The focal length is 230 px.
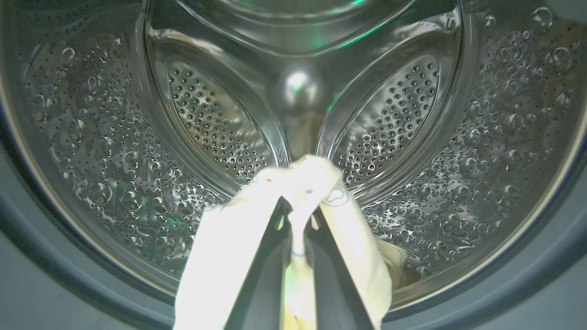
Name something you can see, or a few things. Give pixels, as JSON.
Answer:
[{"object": "cream garment", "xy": [229, 248]}, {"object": "steel drum", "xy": [207, 119]}]

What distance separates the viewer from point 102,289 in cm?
16.7
